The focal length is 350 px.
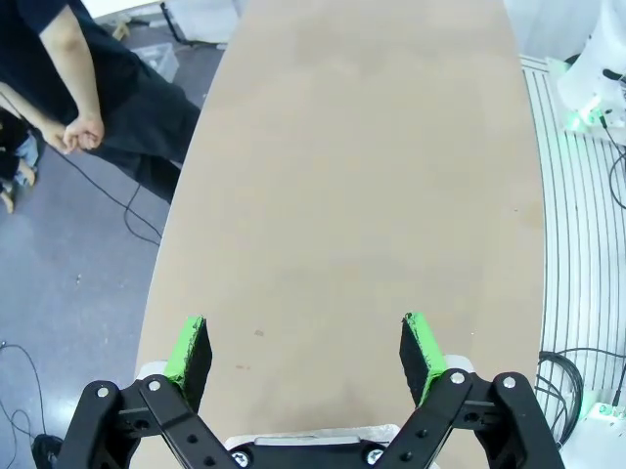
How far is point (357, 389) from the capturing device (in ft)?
1.49

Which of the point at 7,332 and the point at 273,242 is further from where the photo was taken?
the point at 7,332

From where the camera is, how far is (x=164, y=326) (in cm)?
50.6

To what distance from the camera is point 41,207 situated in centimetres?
165.1

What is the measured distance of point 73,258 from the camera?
153.9cm

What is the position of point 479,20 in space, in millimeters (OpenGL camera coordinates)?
(388, 494, -613)

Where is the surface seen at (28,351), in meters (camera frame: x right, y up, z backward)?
(-1.467, -0.580, -1.413)

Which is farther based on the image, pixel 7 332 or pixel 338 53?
pixel 7 332

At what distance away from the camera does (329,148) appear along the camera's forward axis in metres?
0.55

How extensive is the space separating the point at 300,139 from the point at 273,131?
49mm

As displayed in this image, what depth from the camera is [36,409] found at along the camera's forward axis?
1323 millimetres

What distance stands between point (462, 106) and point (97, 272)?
1643 millimetres

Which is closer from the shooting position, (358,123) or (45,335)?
(358,123)

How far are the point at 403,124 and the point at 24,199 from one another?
219.1 centimetres

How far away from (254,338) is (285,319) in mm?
52

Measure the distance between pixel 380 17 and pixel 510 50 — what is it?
0.934 ft

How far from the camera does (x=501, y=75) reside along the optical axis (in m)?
0.56

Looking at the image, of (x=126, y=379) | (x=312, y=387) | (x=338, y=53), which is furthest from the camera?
(x=126, y=379)

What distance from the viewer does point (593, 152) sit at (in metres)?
0.63

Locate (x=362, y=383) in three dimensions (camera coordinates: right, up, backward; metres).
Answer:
(0.078, -0.193, -0.455)

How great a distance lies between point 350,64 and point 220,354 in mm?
537

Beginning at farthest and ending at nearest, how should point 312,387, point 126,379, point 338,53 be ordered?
1. point 126,379
2. point 338,53
3. point 312,387

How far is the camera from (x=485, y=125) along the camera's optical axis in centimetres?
53.4
